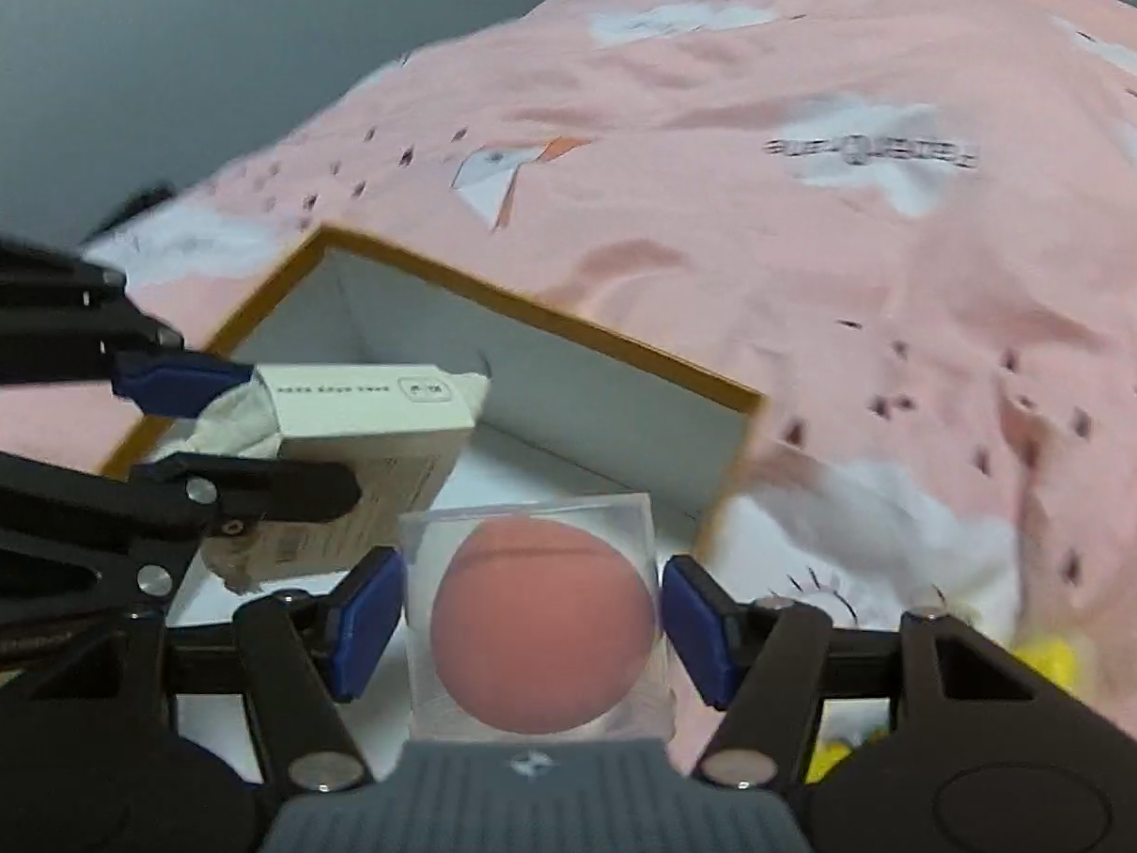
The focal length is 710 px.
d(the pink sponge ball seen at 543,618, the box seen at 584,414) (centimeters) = 19.7
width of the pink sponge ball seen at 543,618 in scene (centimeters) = 4.1
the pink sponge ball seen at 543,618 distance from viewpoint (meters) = 0.125
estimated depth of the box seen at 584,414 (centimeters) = 31.8
